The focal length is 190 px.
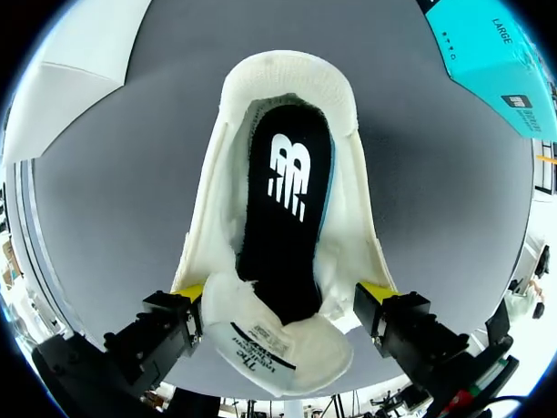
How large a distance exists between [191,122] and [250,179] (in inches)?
3.55

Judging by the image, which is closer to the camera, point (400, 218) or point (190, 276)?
point (190, 276)

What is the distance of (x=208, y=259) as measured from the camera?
0.097m

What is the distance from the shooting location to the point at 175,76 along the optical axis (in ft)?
0.459

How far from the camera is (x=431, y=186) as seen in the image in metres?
0.170

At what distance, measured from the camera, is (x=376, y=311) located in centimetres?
7.1

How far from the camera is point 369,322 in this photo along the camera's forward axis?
0.251 feet

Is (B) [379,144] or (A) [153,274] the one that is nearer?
(B) [379,144]

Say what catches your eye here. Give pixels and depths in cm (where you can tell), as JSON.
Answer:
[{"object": "black insole", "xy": [284, 200], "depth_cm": 13.3}, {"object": "tongue", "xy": [275, 341]}]

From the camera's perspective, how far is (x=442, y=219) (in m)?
0.181

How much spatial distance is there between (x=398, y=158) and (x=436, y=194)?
7.7 cm

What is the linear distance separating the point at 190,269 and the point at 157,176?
0.128 m

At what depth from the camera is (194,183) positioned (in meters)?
0.170

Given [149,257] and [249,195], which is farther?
[149,257]

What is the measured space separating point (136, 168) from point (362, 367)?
499mm

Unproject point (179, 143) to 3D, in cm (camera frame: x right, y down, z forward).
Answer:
(-9.6, -6.3, 15.9)

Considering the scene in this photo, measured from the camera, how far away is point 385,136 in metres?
0.158

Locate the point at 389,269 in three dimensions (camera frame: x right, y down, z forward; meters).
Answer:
(0.136, 0.073, 0.197)
